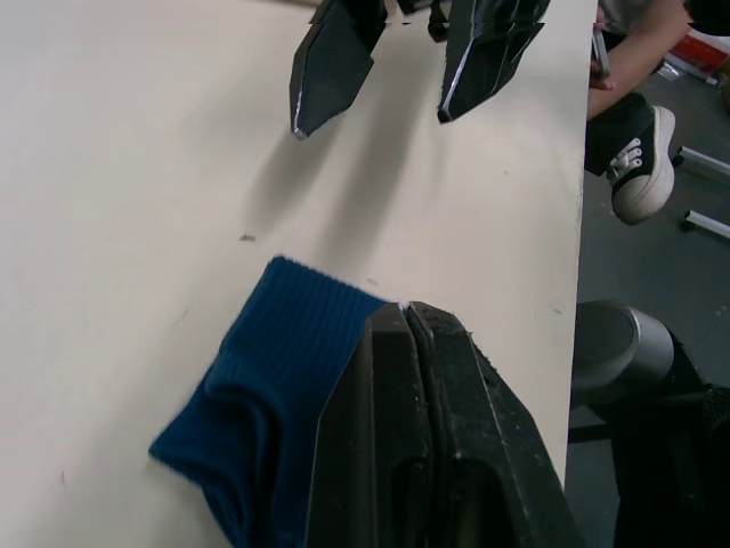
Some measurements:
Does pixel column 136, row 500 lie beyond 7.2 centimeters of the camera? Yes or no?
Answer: yes
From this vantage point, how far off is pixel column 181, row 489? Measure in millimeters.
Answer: 139 millimeters from the camera.
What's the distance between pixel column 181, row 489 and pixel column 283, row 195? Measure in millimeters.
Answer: Estimated: 137 millimeters.
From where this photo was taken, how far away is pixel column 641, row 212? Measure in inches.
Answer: It's 37.7 inches away.
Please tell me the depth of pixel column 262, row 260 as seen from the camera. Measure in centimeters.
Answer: The depth is 20.0 centimeters.
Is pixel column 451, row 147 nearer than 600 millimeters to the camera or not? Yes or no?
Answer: yes
